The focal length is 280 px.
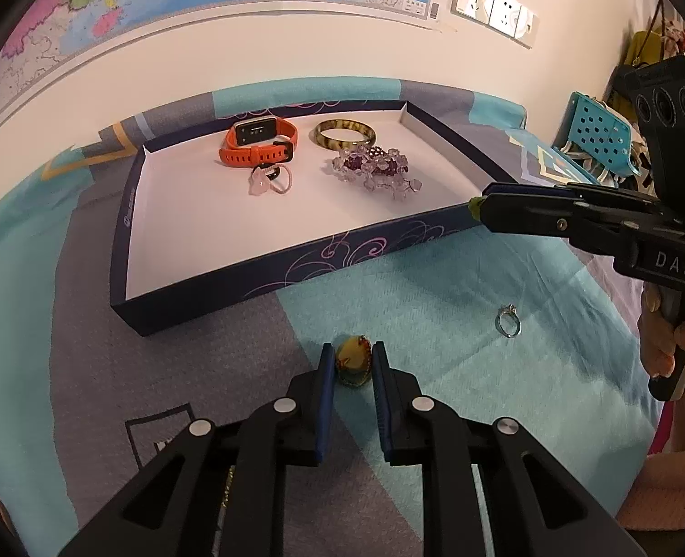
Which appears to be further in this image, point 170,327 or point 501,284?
point 501,284

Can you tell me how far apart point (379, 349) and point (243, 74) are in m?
0.326

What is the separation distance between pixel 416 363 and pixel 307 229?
0.341 feet

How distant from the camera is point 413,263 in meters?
0.170

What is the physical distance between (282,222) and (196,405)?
12.1 centimetres

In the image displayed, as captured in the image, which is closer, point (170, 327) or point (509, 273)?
point (170, 327)

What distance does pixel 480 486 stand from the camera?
0.298 ft

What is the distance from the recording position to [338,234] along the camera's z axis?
0.134 m

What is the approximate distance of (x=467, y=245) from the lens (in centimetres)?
18.5

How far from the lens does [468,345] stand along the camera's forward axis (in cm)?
13.9

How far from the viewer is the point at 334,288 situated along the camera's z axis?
153 mm

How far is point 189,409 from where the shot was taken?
105 millimetres

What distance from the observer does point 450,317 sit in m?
0.149

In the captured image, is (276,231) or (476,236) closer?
(276,231)

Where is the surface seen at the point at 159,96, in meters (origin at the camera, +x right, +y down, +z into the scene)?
(-0.209, -0.205, 0.213)

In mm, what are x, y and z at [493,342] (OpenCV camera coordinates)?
(87, 37, 141)

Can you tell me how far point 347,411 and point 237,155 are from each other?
7.86 inches

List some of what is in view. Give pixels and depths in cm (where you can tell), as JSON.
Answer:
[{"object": "tortoiseshell bangle", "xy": [344, 135]}, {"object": "dark blue tray", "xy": [266, 278], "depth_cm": 13.5}, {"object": "blue perforated basket", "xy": [593, 133]}, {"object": "silver ring", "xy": [507, 322]}, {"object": "purple bead bracelet", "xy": [376, 170]}, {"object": "orange watch", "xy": [258, 143]}]
